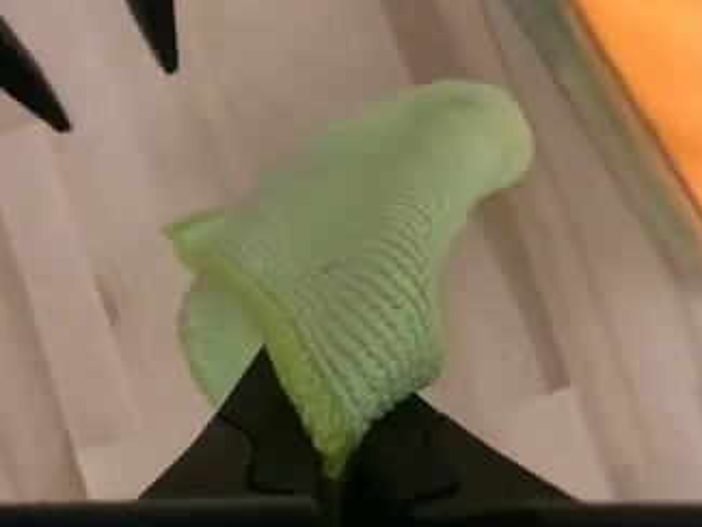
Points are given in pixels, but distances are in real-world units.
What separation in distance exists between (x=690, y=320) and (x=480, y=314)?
0.360ft

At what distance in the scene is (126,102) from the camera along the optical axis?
0.387 metres

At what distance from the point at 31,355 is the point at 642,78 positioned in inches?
13.88

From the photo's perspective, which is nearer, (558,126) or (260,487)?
(260,487)

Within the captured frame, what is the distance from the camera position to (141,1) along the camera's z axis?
0.575 feet

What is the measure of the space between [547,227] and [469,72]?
95 mm

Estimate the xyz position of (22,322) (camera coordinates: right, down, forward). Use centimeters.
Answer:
(-19.5, 3.6, 39.3)

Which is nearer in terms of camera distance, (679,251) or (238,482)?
(238,482)

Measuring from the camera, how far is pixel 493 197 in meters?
0.395

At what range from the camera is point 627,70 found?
0.328m

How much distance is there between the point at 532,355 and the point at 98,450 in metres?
0.253

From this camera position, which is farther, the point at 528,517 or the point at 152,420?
the point at 152,420

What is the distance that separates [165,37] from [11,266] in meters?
0.263

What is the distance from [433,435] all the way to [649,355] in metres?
0.362

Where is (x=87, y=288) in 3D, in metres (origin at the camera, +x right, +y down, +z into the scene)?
(-0.154, 0.015, 0.393)

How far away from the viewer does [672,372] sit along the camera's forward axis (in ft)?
1.320

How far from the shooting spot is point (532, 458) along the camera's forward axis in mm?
404

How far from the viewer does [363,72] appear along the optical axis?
0.389 m

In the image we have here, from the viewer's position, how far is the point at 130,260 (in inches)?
15.45

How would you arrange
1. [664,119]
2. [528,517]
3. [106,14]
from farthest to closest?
[106,14] > [664,119] > [528,517]

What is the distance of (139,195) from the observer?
1.281ft

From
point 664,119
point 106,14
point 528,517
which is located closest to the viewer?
point 528,517

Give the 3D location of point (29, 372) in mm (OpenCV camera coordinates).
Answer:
(-191, 65, 395)
